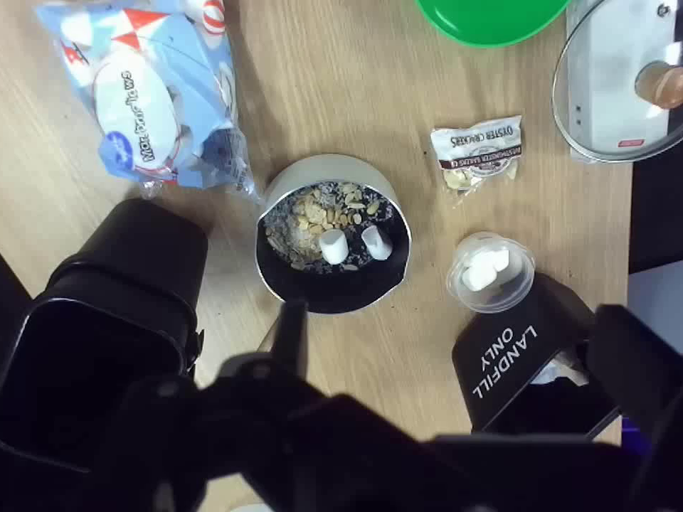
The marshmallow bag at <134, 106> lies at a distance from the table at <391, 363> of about 0.47m.
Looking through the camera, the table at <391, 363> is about 0.73m away.
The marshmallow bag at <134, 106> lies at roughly 0.45m from the camera.
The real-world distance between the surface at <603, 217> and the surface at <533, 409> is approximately 0.26m.
